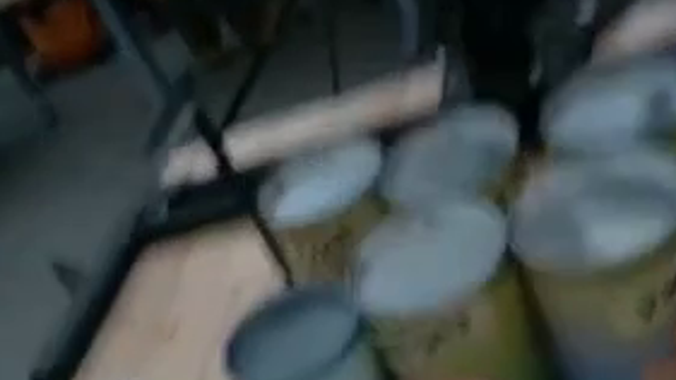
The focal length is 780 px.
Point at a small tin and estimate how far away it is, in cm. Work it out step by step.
Pixel: (439, 292)
Endpoints: (384, 357), (528, 310)
Span in the image = √((528 - 384)² + (357 - 310)²) = 151 px
Physical span ≈ 6.0 cm
Depth = focal length × physical span / span in the image = 780 × 6.0 / 151 = 31.0 cm
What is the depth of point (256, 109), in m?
3.27
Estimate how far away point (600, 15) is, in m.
0.71
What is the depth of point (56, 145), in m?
3.90
